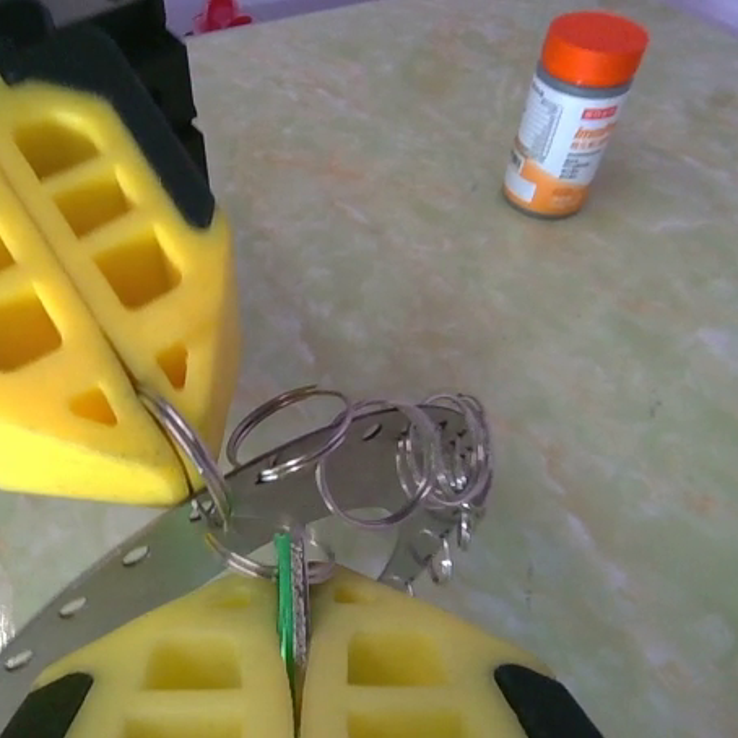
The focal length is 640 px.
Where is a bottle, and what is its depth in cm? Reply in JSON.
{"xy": [592, 51], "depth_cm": 32.5}
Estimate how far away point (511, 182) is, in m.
0.404
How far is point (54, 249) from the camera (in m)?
0.089
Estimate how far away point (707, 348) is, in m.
0.333
